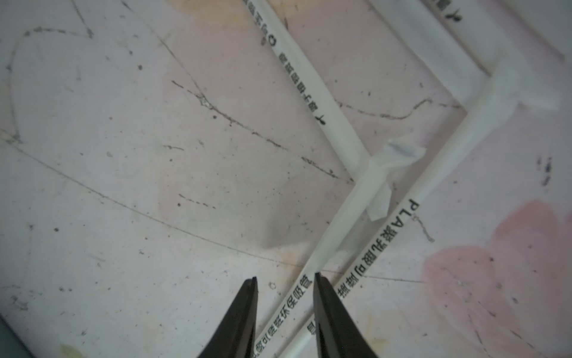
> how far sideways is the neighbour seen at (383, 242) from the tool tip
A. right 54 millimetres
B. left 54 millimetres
A
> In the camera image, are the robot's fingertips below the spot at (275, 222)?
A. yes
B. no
A
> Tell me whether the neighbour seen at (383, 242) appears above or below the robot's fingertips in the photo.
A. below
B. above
B
